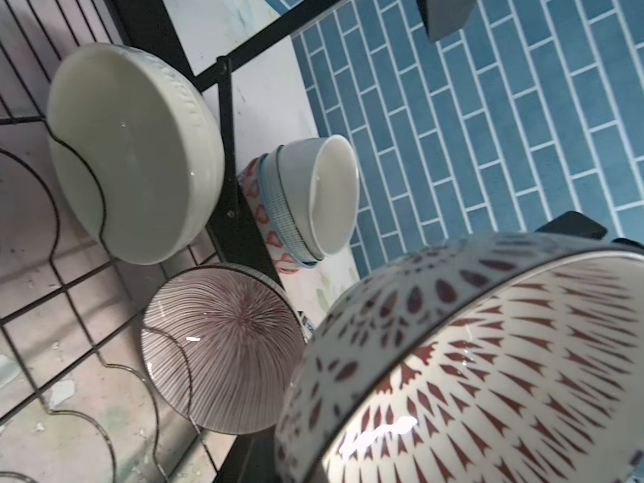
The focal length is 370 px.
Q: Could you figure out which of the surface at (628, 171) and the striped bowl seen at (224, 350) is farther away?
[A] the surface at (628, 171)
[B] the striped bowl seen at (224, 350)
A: [A]
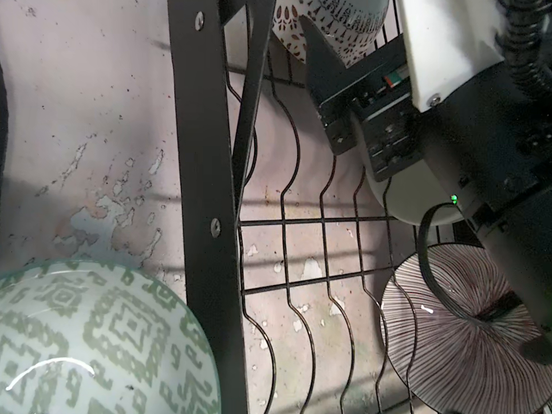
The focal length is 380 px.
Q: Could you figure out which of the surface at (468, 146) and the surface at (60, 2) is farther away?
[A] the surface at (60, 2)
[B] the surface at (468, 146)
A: [A]
